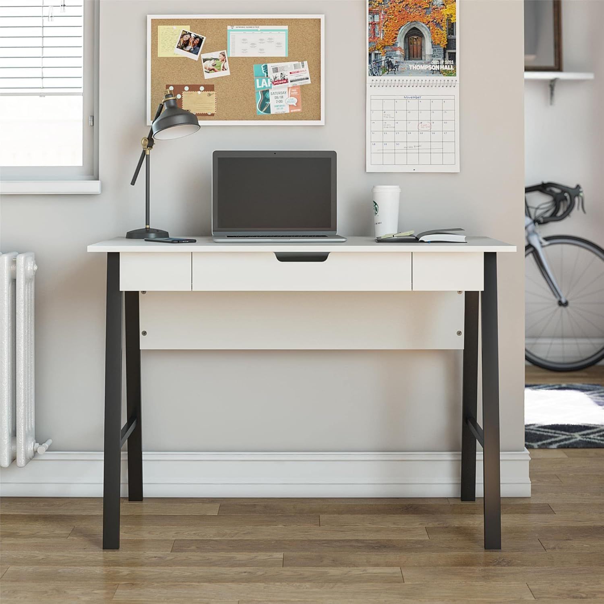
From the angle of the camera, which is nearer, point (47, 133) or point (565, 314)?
point (47, 133)

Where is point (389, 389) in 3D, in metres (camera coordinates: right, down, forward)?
(0.29, 0.29, 2.16)

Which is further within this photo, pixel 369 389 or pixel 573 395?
pixel 573 395

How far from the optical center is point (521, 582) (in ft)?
5.25

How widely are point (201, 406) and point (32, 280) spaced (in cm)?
67

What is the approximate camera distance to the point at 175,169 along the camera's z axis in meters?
2.12

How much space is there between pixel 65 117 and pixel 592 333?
3.18m

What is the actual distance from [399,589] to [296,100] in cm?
146

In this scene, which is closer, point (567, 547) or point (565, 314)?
point (567, 547)

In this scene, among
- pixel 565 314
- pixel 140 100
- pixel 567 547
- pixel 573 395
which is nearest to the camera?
pixel 567 547

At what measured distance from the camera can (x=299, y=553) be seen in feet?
5.72

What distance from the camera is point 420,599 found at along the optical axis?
1.53 m

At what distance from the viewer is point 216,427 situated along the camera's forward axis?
216 centimetres

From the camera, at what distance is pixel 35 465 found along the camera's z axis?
7.03 ft

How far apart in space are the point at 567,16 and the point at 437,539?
10.7ft

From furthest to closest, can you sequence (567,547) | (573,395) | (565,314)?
1. (565,314)
2. (573,395)
3. (567,547)

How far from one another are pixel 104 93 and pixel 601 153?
3.01m

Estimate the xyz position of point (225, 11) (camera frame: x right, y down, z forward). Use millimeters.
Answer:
(-246, -932, 2078)

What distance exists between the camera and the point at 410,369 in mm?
2156

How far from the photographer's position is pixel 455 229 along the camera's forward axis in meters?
1.91

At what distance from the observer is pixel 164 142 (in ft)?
6.92

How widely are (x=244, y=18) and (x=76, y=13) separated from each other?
56 cm

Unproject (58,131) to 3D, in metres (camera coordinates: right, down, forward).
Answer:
(-0.81, -0.57, 2.17)
